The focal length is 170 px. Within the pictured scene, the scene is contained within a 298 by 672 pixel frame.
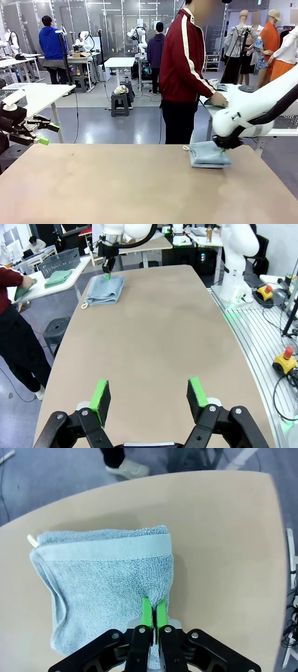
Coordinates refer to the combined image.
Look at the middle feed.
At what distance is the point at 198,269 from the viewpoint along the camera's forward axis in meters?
2.009

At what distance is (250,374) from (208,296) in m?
0.395

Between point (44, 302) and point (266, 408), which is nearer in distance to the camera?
point (266, 408)

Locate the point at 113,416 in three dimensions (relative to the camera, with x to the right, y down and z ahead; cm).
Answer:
(-8.2, 18.3, 36.6)

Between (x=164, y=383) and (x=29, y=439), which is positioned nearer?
(x=164, y=383)

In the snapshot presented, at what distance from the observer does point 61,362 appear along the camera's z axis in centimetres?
49.9

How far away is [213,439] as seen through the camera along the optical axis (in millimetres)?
304

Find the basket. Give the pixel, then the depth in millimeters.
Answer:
(58, 262), 1035 millimeters

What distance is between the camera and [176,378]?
425 mm

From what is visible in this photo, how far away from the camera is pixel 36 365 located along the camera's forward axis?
0.928 meters

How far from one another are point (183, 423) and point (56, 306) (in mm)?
2774

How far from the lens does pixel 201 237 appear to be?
183.3 centimetres

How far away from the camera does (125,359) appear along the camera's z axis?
1.592 feet

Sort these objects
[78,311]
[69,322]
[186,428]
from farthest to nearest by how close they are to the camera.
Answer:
[78,311]
[69,322]
[186,428]

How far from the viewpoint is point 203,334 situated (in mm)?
522

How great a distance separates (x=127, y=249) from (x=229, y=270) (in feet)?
4.030

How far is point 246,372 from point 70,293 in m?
2.986

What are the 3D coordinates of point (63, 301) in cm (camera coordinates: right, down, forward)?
(-142.2, -62.5, 255.8)
